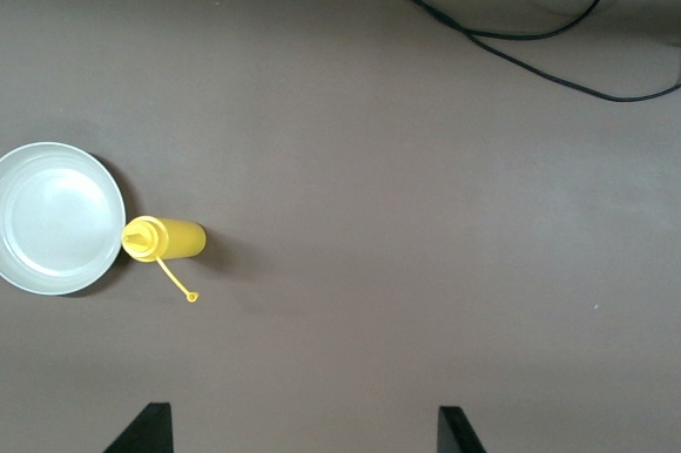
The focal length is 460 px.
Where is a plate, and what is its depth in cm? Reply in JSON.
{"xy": [49, 204], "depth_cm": 60.3}
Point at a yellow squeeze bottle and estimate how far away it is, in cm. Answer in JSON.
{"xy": [160, 239], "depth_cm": 46.3}
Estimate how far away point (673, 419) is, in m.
0.604
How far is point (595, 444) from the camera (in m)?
0.607
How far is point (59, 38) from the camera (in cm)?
60.1
